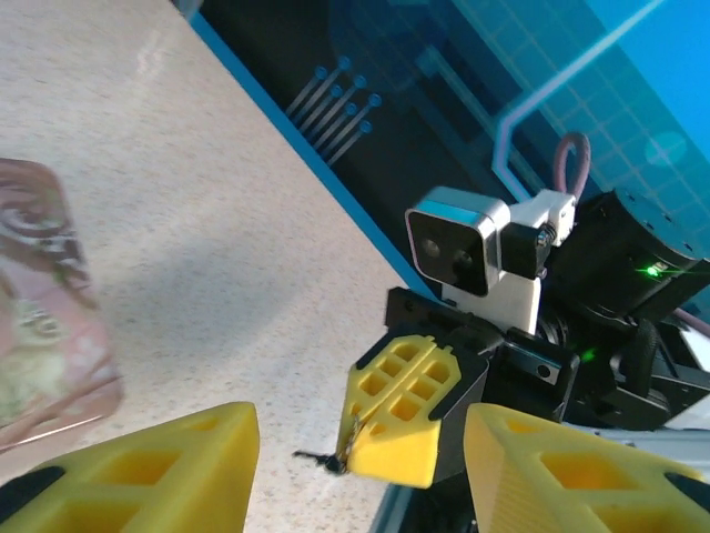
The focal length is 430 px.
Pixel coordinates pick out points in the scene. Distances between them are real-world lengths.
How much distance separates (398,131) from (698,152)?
387 mm

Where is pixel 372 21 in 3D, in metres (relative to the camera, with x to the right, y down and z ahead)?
(0.025, -0.354, 0.623)

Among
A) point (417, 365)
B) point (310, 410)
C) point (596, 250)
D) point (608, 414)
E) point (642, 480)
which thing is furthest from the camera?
point (310, 410)

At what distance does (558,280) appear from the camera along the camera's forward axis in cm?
24.8

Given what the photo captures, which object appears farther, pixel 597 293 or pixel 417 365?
pixel 597 293

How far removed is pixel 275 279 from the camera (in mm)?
501

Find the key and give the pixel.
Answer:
(325,459)

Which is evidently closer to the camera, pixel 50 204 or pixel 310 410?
pixel 50 204

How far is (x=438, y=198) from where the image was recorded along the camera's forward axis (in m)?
0.20

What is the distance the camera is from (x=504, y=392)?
8.29 inches

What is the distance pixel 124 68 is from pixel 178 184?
0.17m

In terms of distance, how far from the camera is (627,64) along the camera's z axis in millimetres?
518

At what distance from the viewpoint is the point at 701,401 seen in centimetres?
27.0

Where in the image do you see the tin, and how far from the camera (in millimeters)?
(43, 323), 238 millimeters

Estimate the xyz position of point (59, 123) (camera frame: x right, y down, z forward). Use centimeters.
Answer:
(-28.6, -13.8, 41.4)

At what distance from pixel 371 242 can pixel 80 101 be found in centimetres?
41.9

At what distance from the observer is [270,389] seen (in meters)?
0.42

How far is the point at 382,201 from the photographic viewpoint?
2.388ft

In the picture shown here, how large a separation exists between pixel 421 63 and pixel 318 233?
0.939ft
